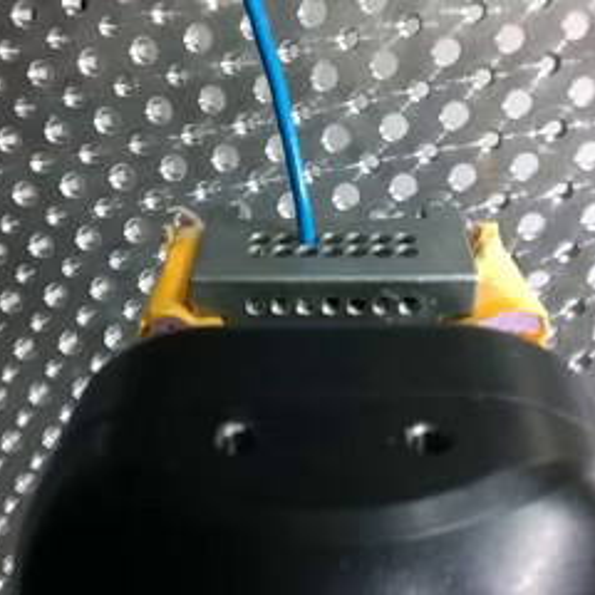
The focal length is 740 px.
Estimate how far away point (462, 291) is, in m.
0.111
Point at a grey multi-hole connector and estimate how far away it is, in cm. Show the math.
Pixel: (385, 271)
Opposite edges: (197, 265), (472, 265)
Size in the image = 472 - 197 = 275 px
Physical size ≈ 4.2 cm
Distance from the camera = focal length * physical size / size in the image = 740 * 4.2 / 275 = 11.3 cm
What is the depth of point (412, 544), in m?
0.065
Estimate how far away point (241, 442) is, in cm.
7.8
